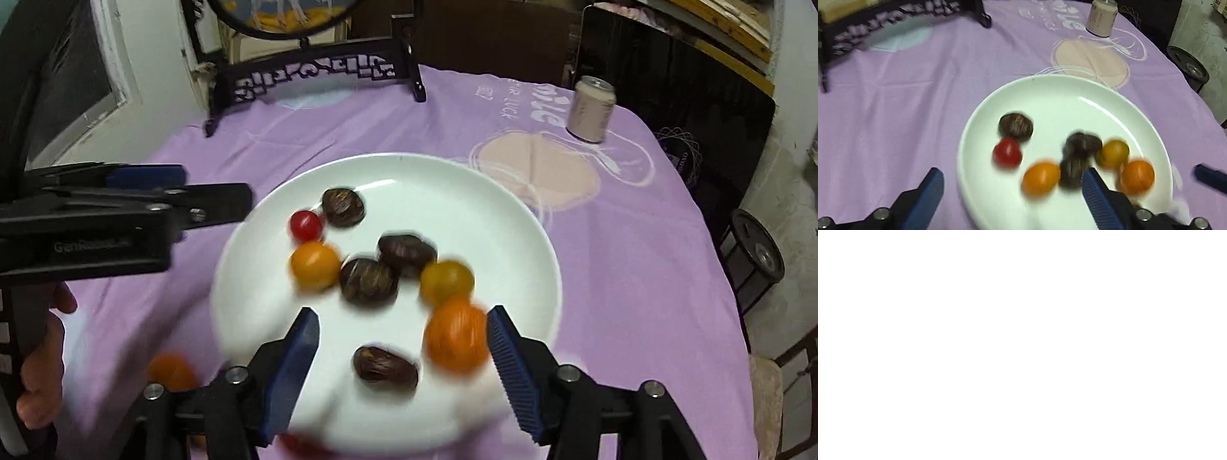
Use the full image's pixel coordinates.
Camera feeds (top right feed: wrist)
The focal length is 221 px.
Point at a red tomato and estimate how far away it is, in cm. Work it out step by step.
Pixel: (1006, 153)
Opposite edges: (1007, 138), (1007, 169)
Apparent size = 169 − 138 = 31 px
Real size ≈ 3.3 cm
Depth = focal length × real size / apparent size = 221 × 3.3 / 31 = 23.5 cm
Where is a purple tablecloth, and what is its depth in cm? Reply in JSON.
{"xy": [868, 117], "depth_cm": 26.5}
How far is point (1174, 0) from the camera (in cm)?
105.4
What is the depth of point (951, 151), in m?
0.25
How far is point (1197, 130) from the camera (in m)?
0.29
